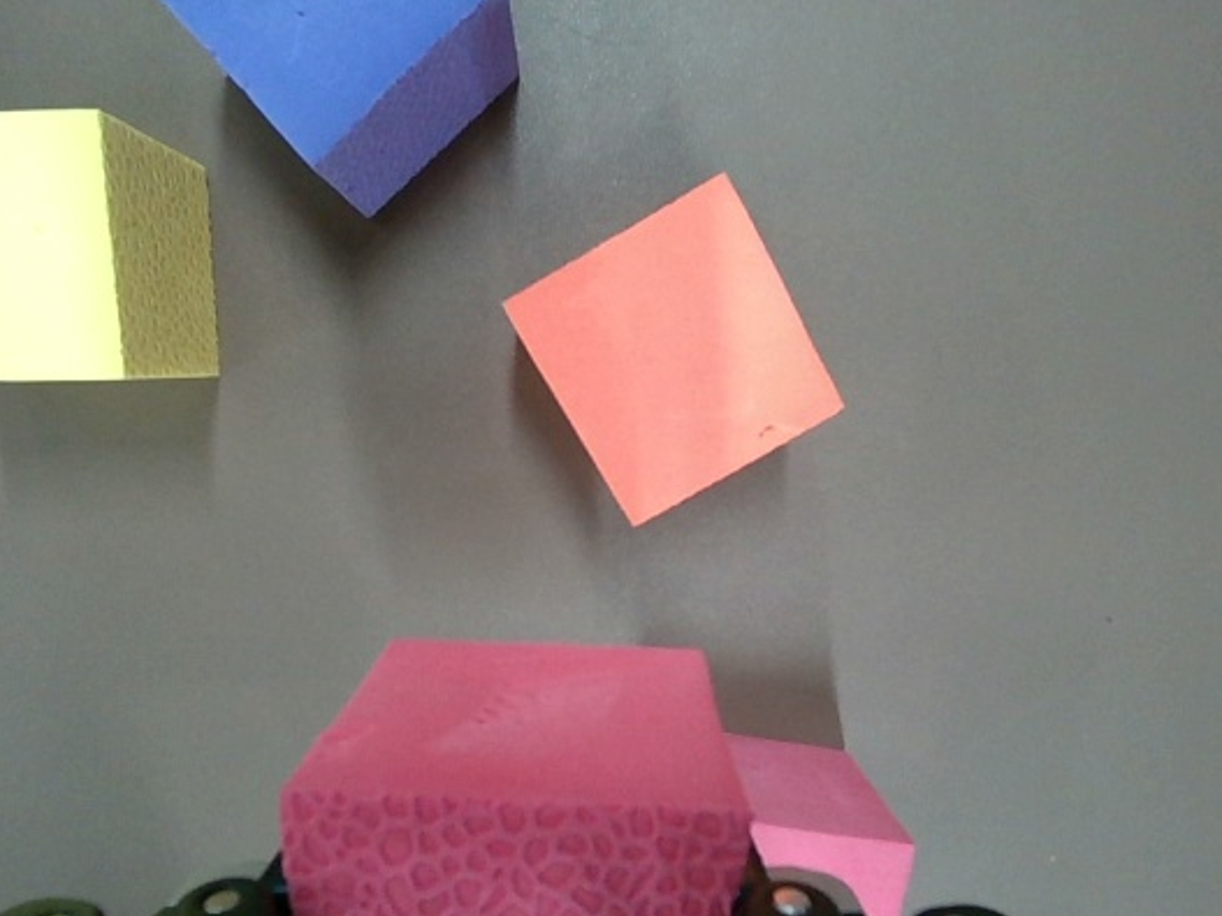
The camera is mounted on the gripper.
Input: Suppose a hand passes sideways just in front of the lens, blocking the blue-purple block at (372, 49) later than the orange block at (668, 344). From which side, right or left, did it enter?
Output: right
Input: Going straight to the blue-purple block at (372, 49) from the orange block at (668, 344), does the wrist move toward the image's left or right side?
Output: left
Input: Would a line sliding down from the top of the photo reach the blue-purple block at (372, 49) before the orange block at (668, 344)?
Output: yes
